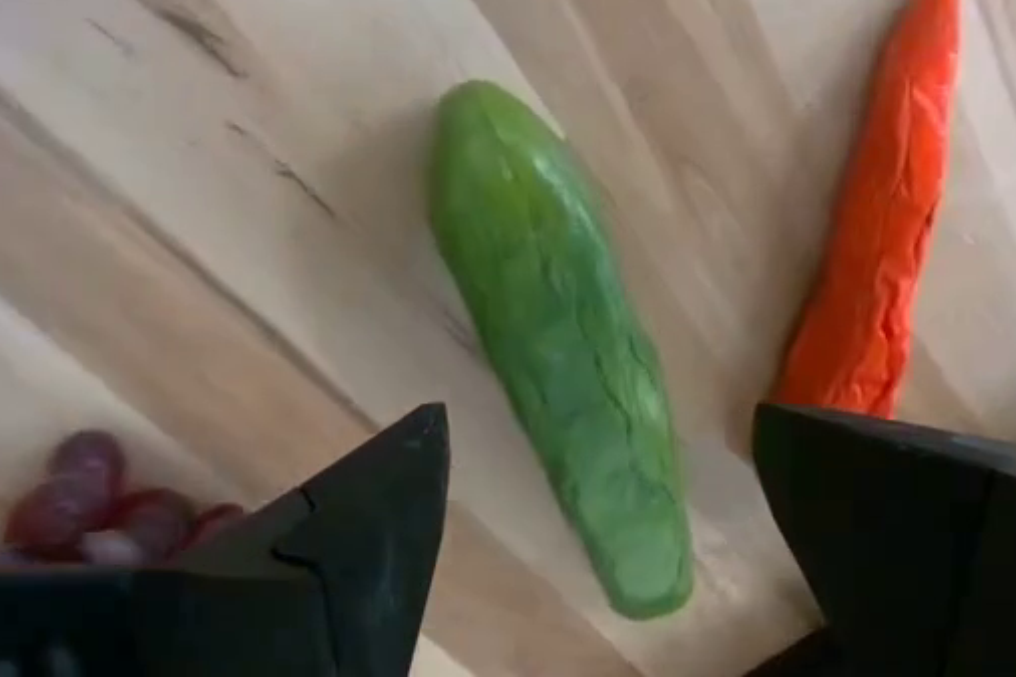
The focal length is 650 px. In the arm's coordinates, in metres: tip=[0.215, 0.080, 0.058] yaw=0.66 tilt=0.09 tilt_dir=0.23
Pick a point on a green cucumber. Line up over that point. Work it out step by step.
Green cucumber: pixel (553, 364)
Going straight down, the gripper lands at: (579, 335)
Error right in the image: about -0.006 m
Error up in the image: about -0.007 m
Image right, in the arm's axes = (cos(yaw), sin(yaw)) = (cos(0.66), sin(0.66)) = (0.790, 0.613)
Image up, in the arm's axes = (-sin(yaw), cos(yaw)) = (-0.613, 0.790)
Move = error right * image right + error up * image up = -0.006 * (0.790, 0.613) + (-0.007) * (-0.613, 0.790) = (0.000, -0.009) m
Goal = tip + move = (0.215, 0.080) + (0.000, -0.009) = (0.215, 0.071) m
Length of the move = sqrt(0.000^2 + (-0.009)^2) = 0.009 m
Lined up already (within 0.02 m)? 0.009 < 0.02, so yes
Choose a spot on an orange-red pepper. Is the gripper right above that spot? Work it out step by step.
Orange-red pepper: pixel (876, 236)
Going straight down, the gripper lands at: (579, 335)
Error right in the image: about 0.078 m
Error up in the image: about 0.016 m
Image right, in the arm's axes = (cos(yaw), sin(yaw)) = (cos(0.66), sin(0.66)) = (0.790, 0.613)
Image up, in the arm's axes = (-sin(yaw), cos(yaw)) = (-0.613, 0.790)
Move = error right * image right + error up * image up = 0.078 * (0.790, 0.613) + 0.016 * (-0.613, 0.790) = (0.052, 0.060) m
Goal = tip + move = (0.215, 0.080) + (0.052, 0.060) = (0.267, 0.140) m
Length of the move = sqrt(0.052^2 + 0.060^2) = 0.079 m
Lined up (within 0.02 m)? 0.079 >= 0.02, so no
